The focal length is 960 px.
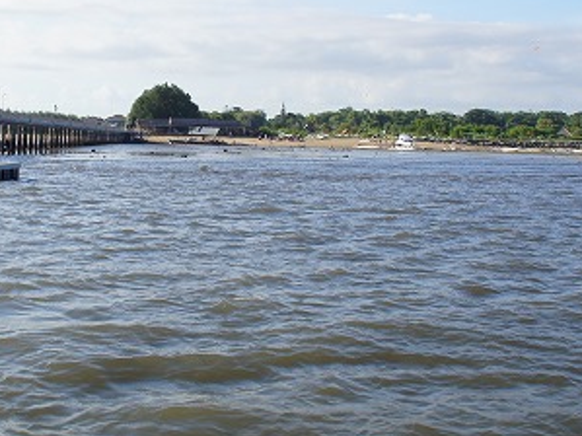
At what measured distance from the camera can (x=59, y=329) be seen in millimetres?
8306

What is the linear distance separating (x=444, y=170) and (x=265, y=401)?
183ft

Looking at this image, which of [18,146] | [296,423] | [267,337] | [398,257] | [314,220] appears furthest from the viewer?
[18,146]

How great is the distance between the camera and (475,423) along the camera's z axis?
21.3ft

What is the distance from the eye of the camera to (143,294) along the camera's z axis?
33.7 feet

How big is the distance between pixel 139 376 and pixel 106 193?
21.7 metres

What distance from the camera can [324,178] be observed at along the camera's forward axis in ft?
147

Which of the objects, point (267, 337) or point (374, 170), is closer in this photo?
point (267, 337)

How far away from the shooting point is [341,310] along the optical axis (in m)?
9.94

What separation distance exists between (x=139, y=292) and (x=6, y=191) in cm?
1760

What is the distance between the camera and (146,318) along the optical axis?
9055mm

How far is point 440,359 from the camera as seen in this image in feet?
26.5

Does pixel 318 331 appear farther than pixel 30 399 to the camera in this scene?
Yes

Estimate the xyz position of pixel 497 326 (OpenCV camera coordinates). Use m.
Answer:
(1.95, 1.02, 9.58)

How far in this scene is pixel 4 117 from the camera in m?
66.1

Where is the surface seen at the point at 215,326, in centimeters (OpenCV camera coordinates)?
(-71, 99, 888)

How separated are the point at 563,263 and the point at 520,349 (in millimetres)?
6522

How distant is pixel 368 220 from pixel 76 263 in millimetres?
9677

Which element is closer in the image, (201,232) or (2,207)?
(201,232)

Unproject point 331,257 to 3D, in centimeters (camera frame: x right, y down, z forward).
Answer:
(57, 57, 1415)

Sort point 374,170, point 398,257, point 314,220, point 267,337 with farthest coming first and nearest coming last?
point 374,170 > point 314,220 > point 398,257 > point 267,337

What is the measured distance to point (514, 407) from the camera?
6.89 m

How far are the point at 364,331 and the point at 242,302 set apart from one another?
1669mm
